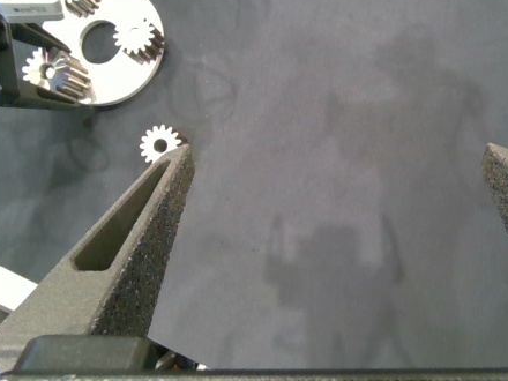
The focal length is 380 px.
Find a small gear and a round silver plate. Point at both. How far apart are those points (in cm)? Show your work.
Small gear: pixel (161, 140), depth ≈ 37.3 cm
Round silver plate: pixel (121, 75), depth ≈ 39.7 cm
Difference across the image ≈ 8.8 cm
Depth difference = 39.7 − 37.3 = 2.4 cm
Total distance = √(difference across the image² + depth difference²) = √(8.8² + 2.4²) = 9.1 cm
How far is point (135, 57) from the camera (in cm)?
38.6
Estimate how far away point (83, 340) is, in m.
0.064
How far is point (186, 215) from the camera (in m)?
0.386
